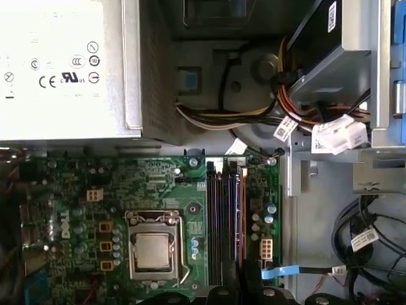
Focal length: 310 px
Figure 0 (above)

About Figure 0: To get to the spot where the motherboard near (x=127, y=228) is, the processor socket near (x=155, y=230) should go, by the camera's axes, 2.7 cm left, 0.1 cm up and 0.3 cm forward.
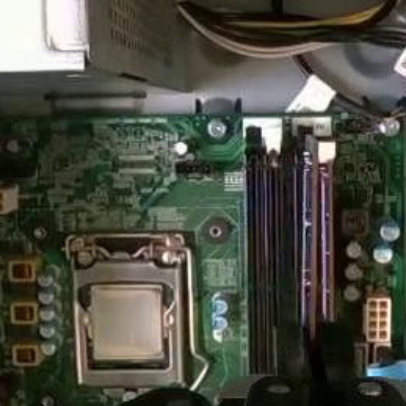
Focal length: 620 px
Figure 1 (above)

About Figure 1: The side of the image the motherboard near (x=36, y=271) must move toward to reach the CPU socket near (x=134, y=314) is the right.
